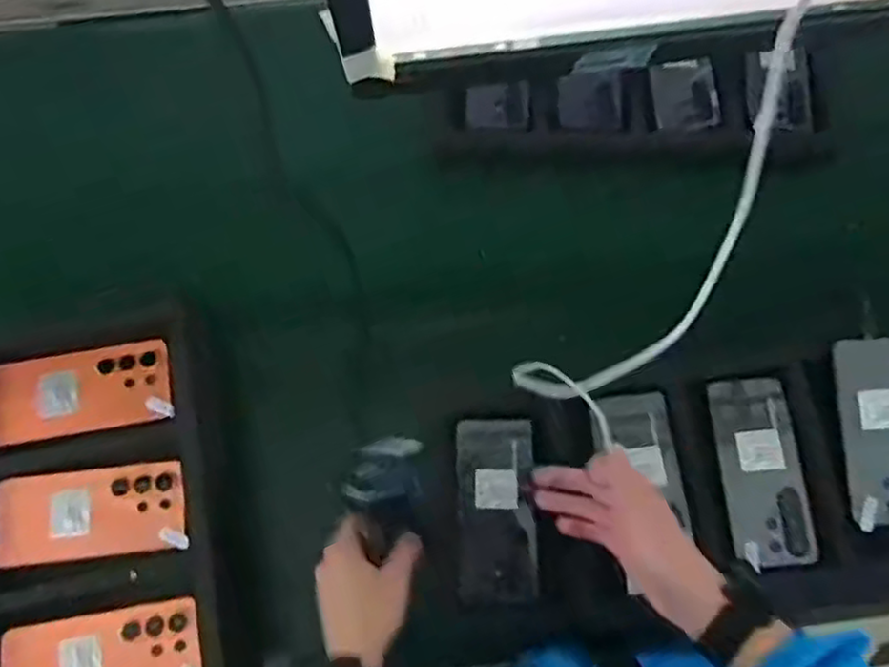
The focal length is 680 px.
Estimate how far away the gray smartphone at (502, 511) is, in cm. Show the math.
Opposite edges: (494, 418), (498, 604)
Physical size across the view: about 17.9 cm
Apparent size = sqrt((498 - 494)^2 + (604 - 418)^2) = 186 px
Depth = focal length * physical size / apparent size = 680 * 17.9 / 186 = 65.4 cm
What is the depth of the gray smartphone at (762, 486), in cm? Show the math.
Opposite edges: (744, 378), (779, 568)
Physical size across the view: about 17.8 cm
Apparent size = sqrt((779 - 744)^2 + (568 - 378)^2) = 193 px
Depth = focal length * physical size / apparent size = 680 * 17.8 / 193 = 62.7 cm
